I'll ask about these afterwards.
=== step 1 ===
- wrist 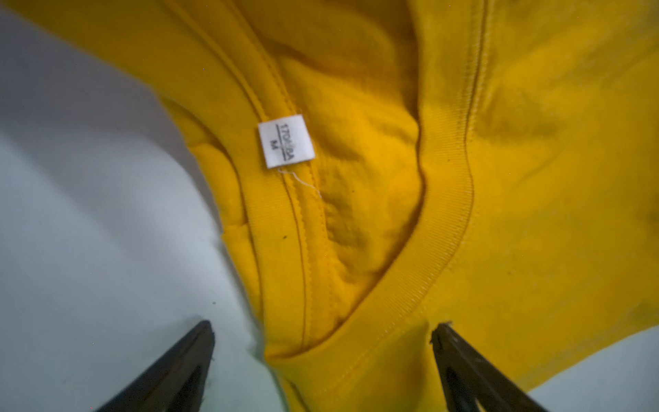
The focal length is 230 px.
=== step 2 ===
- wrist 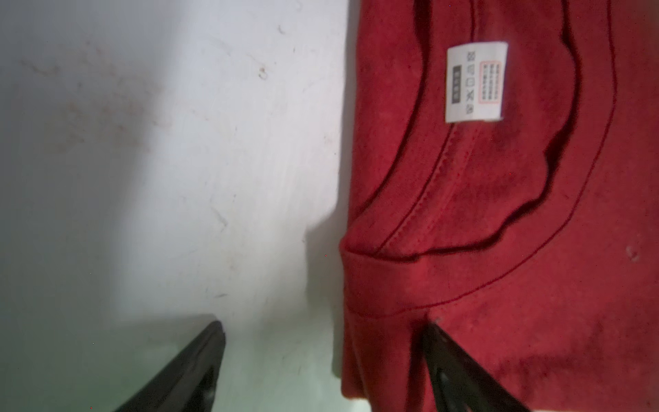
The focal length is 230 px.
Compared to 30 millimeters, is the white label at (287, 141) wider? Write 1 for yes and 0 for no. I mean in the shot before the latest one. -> 0
